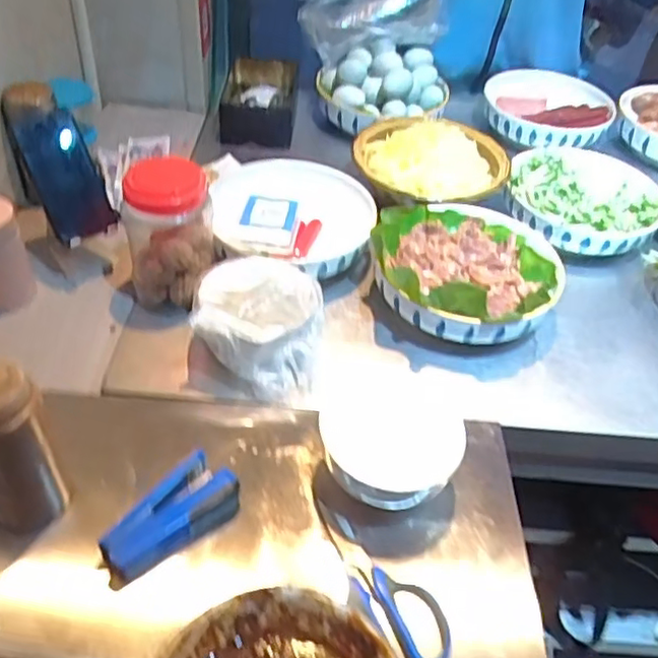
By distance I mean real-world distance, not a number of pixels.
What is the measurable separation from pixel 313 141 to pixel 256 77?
0.612 feet

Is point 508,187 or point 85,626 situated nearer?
point 85,626

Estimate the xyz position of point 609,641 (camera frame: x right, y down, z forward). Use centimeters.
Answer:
(50.2, 55.9, 116.2)

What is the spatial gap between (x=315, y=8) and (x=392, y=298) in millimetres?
674

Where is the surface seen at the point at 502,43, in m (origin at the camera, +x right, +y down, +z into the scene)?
(0.332, -0.548, 1.244)

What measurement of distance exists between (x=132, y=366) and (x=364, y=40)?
762 millimetres

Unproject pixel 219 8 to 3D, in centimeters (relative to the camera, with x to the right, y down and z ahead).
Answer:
(-18.0, -52.7, 106.9)

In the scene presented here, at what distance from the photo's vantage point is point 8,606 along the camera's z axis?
739mm

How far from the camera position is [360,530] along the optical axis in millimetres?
593

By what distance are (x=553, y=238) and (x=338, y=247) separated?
306mm

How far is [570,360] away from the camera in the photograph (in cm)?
78.3

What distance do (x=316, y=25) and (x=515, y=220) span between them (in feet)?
1.832

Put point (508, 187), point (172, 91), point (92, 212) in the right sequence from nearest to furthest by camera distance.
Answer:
point (92, 212) → point (508, 187) → point (172, 91)

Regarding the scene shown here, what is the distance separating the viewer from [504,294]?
792 mm

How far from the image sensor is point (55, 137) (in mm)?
764

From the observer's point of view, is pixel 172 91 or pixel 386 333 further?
pixel 172 91

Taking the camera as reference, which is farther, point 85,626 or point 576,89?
point 576,89

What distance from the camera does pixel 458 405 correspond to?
2.333 ft

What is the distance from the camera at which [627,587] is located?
110.2 cm

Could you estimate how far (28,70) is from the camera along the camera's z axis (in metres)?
0.909

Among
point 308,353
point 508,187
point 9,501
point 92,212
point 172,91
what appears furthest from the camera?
point 172,91

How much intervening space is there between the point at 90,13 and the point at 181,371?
67.8cm

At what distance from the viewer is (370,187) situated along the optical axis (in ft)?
3.055
